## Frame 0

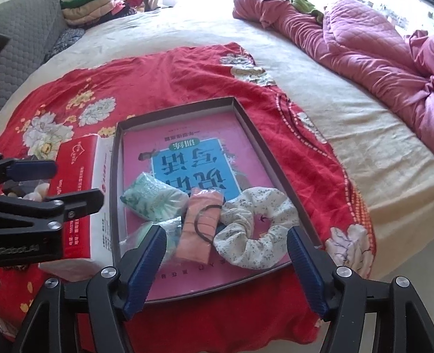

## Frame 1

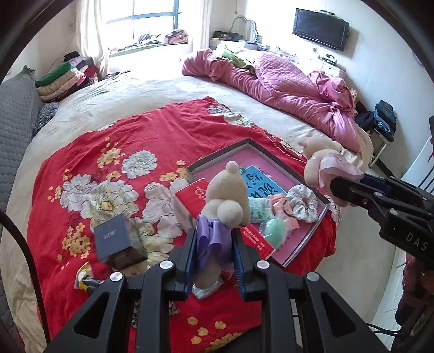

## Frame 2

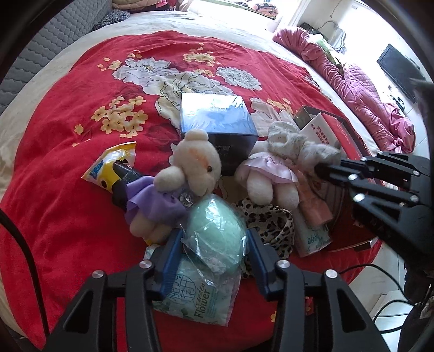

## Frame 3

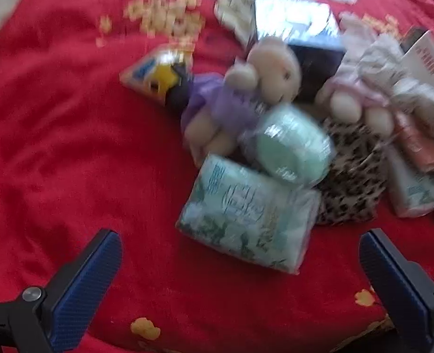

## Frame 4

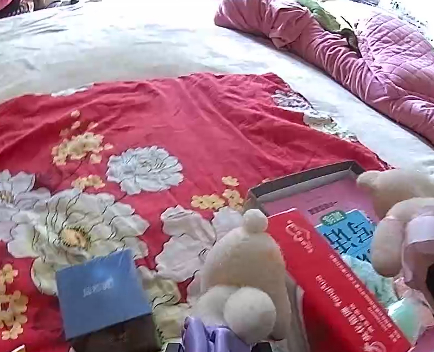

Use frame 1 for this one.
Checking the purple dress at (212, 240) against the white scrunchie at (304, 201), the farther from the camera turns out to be the white scrunchie.
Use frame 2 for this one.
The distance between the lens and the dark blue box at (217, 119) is 15.3 centimeters.
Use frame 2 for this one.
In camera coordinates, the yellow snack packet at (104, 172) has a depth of 13.0 centimeters.
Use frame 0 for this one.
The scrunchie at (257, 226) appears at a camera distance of 24.9 centimeters.
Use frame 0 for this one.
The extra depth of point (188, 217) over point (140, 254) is 15.6 centimeters.
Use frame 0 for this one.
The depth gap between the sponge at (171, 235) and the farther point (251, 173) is 8.7 centimeters.
